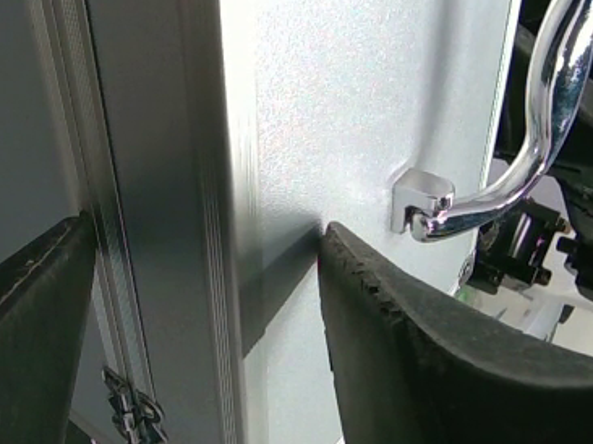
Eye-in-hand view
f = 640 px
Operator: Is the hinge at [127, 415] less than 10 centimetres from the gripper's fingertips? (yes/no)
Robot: Yes
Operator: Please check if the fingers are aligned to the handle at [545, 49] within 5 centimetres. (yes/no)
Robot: No
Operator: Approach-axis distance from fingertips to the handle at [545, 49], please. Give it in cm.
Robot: 3.9 centimetres
